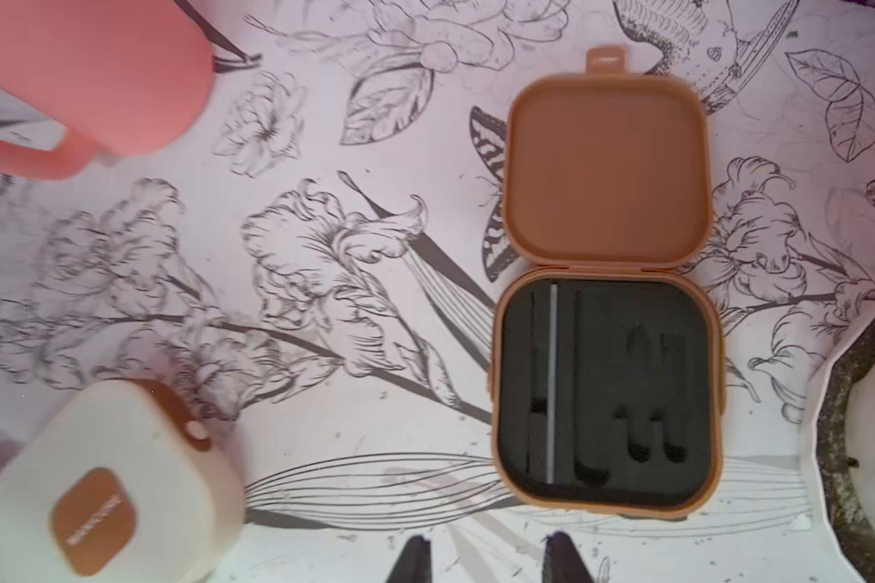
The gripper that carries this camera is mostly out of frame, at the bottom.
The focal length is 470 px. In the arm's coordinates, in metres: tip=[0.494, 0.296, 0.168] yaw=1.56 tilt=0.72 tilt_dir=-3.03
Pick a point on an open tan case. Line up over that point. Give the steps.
Open tan case: pixel (608, 272)
Where the gripper would land: (517, 485)
Offset right in the image ≈ 0.047 m
Offset up in the image ≈ 0.096 m
Image right, in the arm's axes = (cos(yaw), sin(yaw)) = (cos(1.56), sin(1.56)) = (0.011, 1.000)
Image up, in the arm's axes = (-sin(yaw), cos(yaw)) = (-1.000, 0.011)
Move = offset right · image right + offset up · image up = 0.047 · (0.011, 1.000) + 0.096 · (-1.000, 0.011) = (-0.095, 0.048) m
Goal = tip + move = (0.494, 0.296) + (-0.095, 0.048) = (0.399, 0.344) m
Length of the move = √((-0.095)² + 0.048²) = 0.106 m
Lined up to begin with (within 0.02 m)? 0.106 ≥ 0.02, so no
